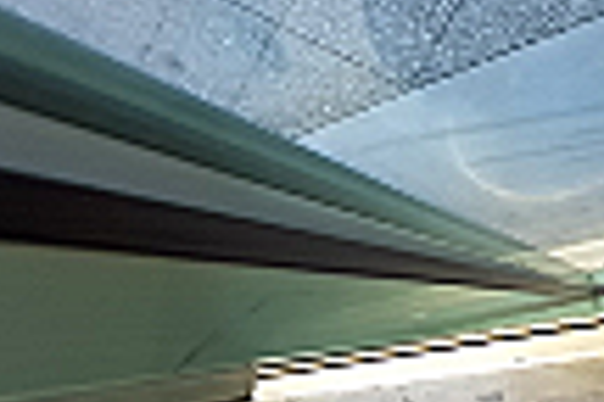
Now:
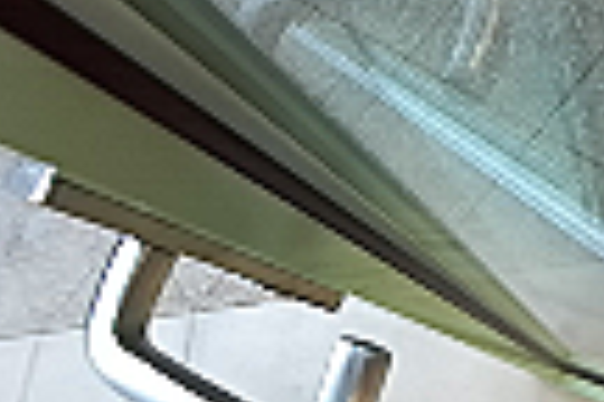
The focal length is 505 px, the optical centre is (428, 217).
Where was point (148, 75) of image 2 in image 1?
moved
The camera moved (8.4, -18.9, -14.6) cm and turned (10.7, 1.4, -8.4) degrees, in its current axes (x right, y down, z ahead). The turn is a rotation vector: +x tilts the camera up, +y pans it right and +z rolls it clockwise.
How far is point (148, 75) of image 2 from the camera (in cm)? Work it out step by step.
Match in image 1: it moved, so can't triangulate
Depth ~ 12.1 cm
